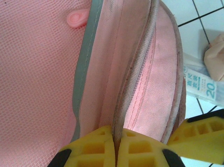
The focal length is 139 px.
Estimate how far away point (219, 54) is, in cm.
28.1
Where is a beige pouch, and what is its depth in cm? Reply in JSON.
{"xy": [214, 57], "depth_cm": 28.6}
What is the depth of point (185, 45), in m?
0.290
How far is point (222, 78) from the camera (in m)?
0.287
